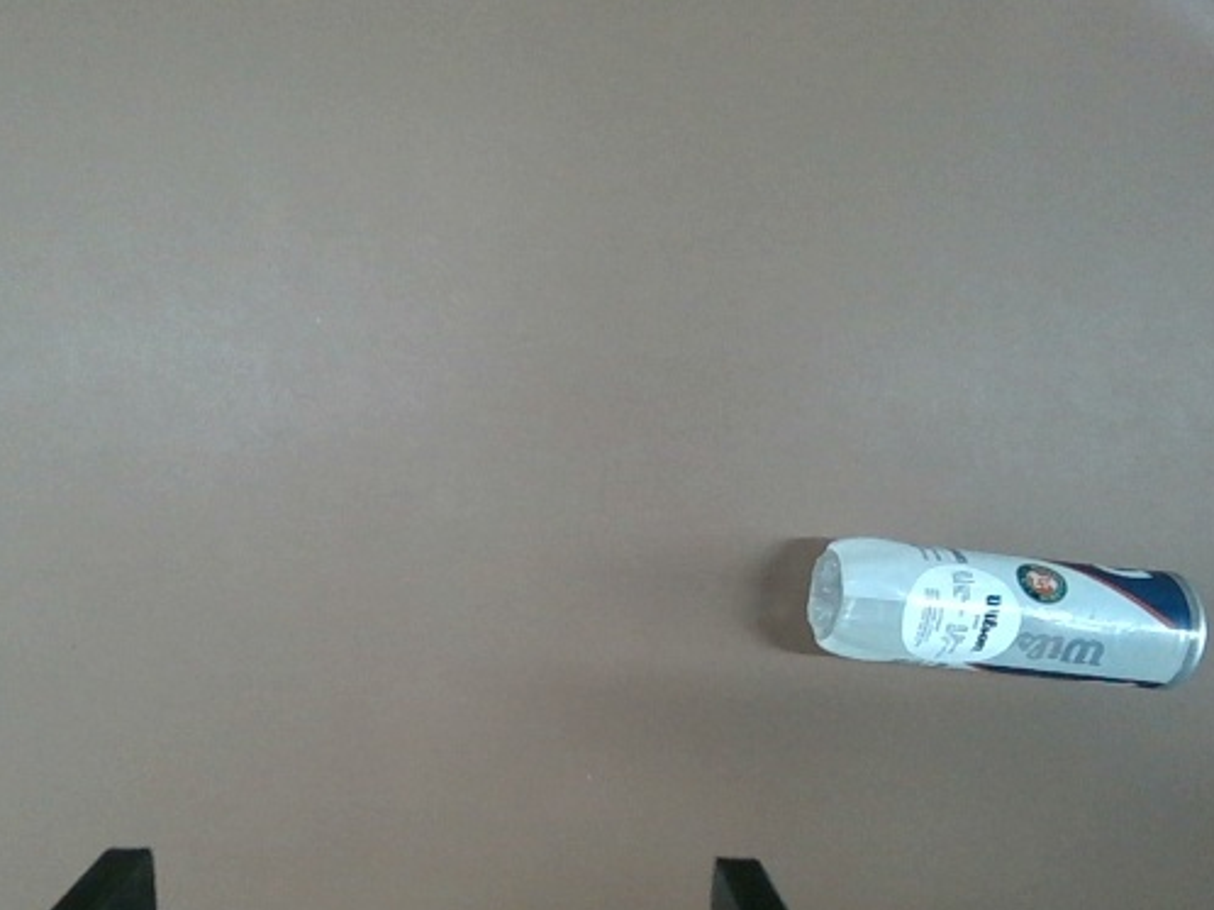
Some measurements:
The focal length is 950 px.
How wide must the gripper open to fit around the can @ <886, 598>? Answer: about 69 mm
What's the span of the can @ <886, 598> along its longest direction? Answer: about 227 mm
